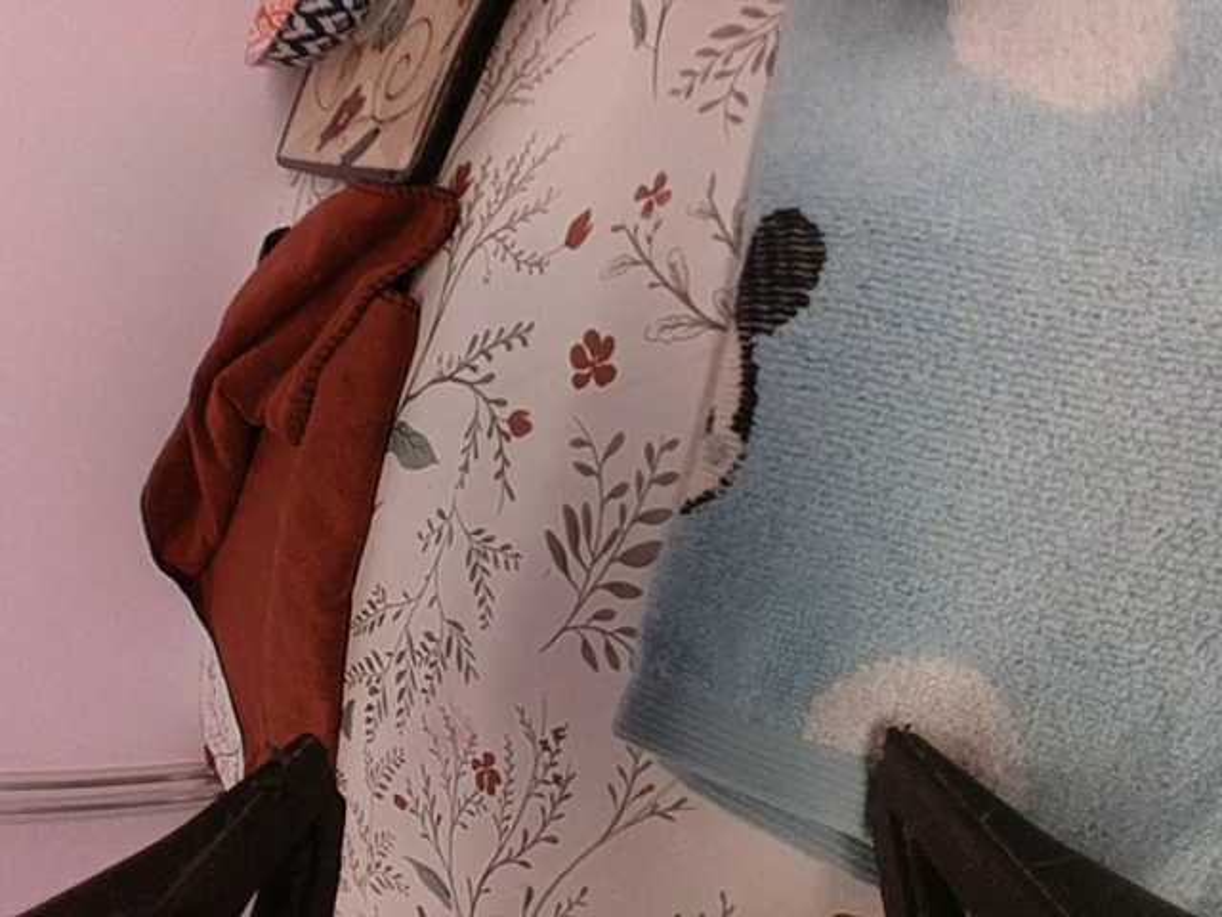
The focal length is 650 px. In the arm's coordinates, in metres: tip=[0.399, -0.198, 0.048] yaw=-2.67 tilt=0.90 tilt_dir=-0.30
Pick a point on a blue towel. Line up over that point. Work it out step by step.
Blue towel: pixel (948, 533)
Spot straight below the gripper: (721, 731)
Error right in the image ~ 0.043 m
Error up in the image ~ 0.038 m
Image right, in the arm's axes = (cos(yaw), sin(yaw)) = (cos(-2.67), sin(-2.67)) = (-0.891, -0.454)
Image up, in the arm's axes = (-sin(yaw), cos(yaw)) = (0.454, -0.891)
Move = error right * image right + error up * image up = 0.043 * (-0.891, -0.454) + 0.038 * (0.454, -0.891) = (-0.021, -0.053) m
New position = tip + move = (0.399, -0.198) + (-0.021, -0.053) = (0.378, -0.251) m
Distance to move = sqrt((-0.021)**2 + (-0.053)**2) = 0.057 m
Lined up before moving (within 0.02 m)? 0.057 >= 0.02, so no
